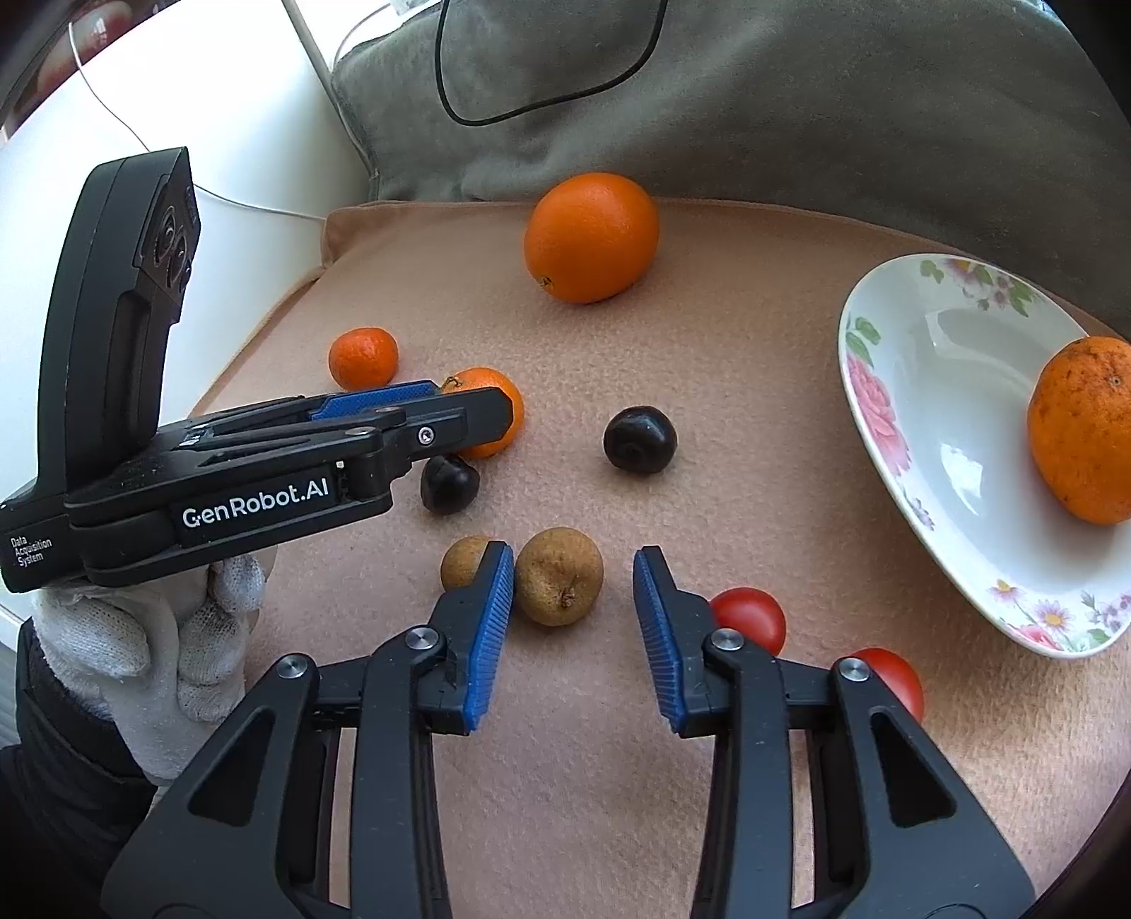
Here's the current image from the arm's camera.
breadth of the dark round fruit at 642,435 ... 24 mm
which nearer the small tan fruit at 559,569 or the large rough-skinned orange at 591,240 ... the small tan fruit
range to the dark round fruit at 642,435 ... 141 mm
